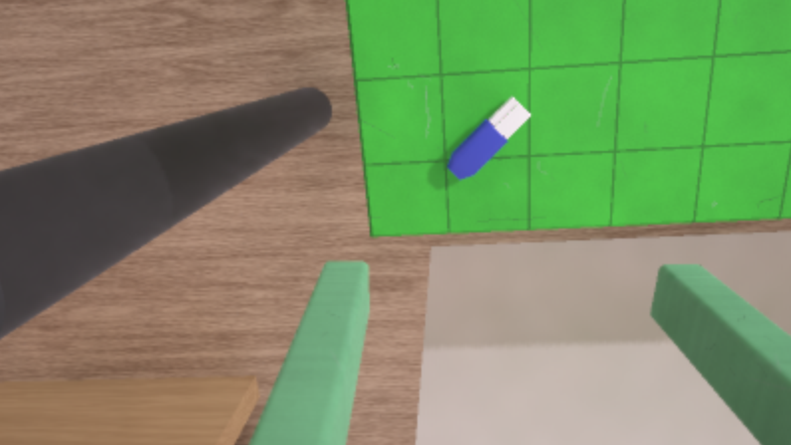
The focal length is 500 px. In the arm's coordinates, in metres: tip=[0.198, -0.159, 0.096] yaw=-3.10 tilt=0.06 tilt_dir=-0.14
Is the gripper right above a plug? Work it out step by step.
Plug: at (487, 140)
Spot straight below the gripper: (481, 179)
Offset right in the picture ≈ 0.001 m
Offset up in the picture ≈ 0.021 m
Picture right, in the arm's axes = (cos(yaw), sin(yaw)) = (cos(-3.10), sin(-3.10)) = (-0.999, -0.042)
Picture up, in the arm's axes = (-sin(yaw), cos(yaw)) = (0.042, -0.999)
Move = offset right * picture right + offset up * picture up = 0.001 * (-0.999, -0.042) + 0.021 * (0.042, -0.999) = (0.000, -0.021) m
Target = tip + move = (0.198, -0.159) + (0.000, -0.021) = (0.198, -0.180) m
Distance to move = sqrt(0.000^2 + (-0.021)^2) = 0.021 m
Lined up (within 0.02 m)? 0.021 >= 0.02, so no
